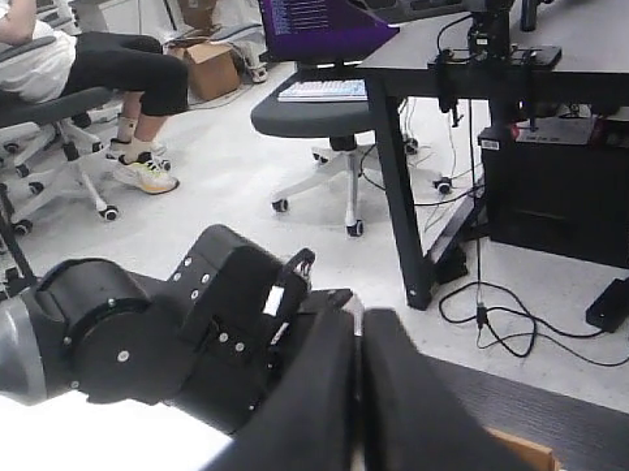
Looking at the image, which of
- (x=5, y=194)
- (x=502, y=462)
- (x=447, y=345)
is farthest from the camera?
(x=5, y=194)

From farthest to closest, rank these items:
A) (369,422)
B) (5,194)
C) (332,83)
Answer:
(5,194), (332,83), (369,422)

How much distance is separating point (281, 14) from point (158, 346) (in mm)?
1887

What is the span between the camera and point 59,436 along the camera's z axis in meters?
0.692

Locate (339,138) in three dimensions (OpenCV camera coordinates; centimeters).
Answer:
(8.3, -32.9, 214.5)

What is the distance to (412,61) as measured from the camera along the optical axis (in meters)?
1.348

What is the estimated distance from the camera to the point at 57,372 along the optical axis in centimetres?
39.1

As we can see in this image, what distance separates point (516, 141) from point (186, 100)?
1.434m

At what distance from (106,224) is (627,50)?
196.3 cm

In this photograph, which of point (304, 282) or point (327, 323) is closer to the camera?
point (327, 323)

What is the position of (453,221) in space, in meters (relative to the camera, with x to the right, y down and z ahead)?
(0.425, -0.041, 1.930)

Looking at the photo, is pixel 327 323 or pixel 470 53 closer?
pixel 327 323

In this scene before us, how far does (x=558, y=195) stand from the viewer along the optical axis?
1.719 meters

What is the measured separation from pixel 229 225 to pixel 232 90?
4.218ft

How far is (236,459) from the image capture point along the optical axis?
0.244 feet

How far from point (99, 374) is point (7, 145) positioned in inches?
115.30

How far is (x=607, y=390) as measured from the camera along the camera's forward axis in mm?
1416

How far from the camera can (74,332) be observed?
388mm

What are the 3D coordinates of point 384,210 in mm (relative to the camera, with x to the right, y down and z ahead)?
(241, -86, 2178)

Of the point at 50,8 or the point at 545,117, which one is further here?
the point at 50,8

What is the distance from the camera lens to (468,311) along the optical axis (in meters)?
1.711

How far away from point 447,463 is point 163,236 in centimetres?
234.9

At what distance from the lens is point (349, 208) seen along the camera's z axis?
83.38 inches
